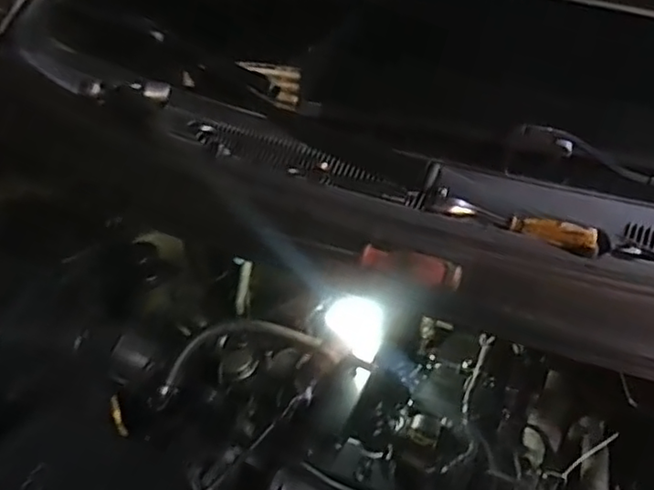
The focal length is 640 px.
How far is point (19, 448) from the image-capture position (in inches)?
27.07

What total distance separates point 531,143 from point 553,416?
1.315ft

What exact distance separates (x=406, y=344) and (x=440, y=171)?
316 mm

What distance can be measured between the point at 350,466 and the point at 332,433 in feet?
0.147

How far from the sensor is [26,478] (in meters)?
0.667

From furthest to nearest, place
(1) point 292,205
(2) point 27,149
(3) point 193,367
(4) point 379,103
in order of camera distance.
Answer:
1. (2) point 27,149
2. (3) point 193,367
3. (4) point 379,103
4. (1) point 292,205

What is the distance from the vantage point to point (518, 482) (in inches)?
28.88

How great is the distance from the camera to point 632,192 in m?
0.713

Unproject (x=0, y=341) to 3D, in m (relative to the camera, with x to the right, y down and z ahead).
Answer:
(-0.439, 0.131, 0.880)

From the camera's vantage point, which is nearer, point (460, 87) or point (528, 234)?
point (528, 234)

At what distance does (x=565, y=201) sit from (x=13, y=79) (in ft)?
2.911

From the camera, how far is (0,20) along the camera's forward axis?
103.2 cm

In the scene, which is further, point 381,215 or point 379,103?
point 379,103

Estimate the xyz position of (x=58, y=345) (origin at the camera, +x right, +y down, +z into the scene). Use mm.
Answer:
(-385, 145, 937)

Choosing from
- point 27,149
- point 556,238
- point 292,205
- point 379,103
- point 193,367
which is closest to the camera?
point 556,238

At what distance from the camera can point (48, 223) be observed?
3.791ft

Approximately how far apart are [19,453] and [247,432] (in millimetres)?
253

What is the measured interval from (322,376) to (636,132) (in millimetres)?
507

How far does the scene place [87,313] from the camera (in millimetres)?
996

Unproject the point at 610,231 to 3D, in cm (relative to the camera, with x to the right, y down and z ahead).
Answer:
(31.2, -1.5, 68.8)

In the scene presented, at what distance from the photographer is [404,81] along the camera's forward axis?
811mm

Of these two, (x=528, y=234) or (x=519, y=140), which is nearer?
(x=528, y=234)

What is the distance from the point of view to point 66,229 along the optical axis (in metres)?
1.183
